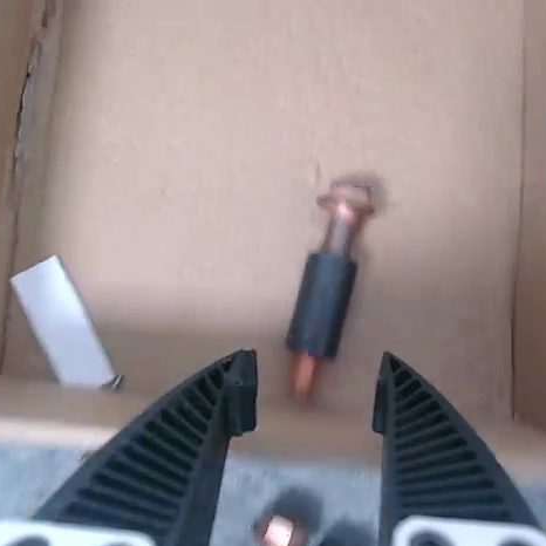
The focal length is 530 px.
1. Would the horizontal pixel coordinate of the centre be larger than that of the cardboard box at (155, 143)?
yes
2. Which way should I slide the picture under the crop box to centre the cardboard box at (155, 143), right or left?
right
